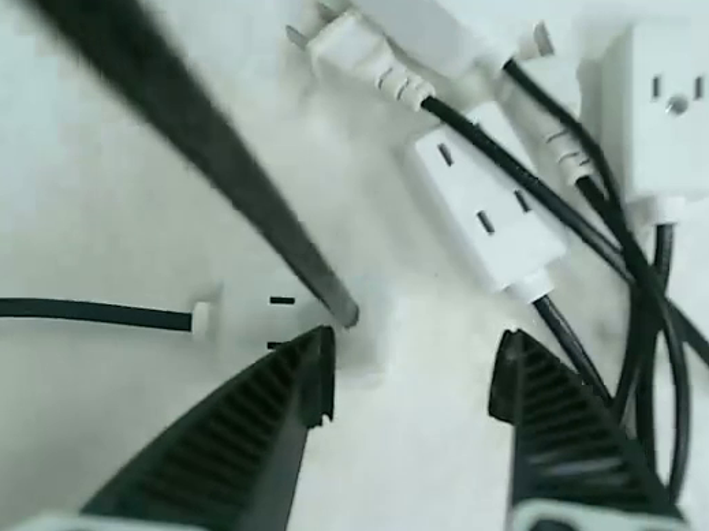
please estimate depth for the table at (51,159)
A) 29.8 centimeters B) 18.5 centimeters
B
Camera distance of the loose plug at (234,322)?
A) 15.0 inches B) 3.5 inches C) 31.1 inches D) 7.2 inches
D
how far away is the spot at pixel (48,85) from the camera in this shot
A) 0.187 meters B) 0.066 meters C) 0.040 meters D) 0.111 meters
A
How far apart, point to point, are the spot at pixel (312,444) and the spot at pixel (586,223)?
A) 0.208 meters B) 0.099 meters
B
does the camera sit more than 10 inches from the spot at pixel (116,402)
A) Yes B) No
B
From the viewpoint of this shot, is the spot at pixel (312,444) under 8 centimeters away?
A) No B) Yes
A
